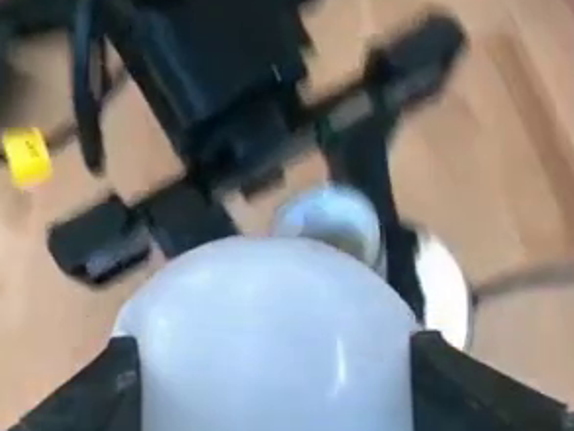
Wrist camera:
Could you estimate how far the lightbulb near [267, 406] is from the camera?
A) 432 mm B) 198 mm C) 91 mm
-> C
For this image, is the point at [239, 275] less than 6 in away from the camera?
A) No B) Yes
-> B
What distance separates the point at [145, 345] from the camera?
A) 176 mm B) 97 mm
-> B
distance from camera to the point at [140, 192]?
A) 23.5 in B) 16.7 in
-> B
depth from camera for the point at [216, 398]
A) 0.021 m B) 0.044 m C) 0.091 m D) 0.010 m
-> C
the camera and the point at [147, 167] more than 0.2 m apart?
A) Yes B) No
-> A
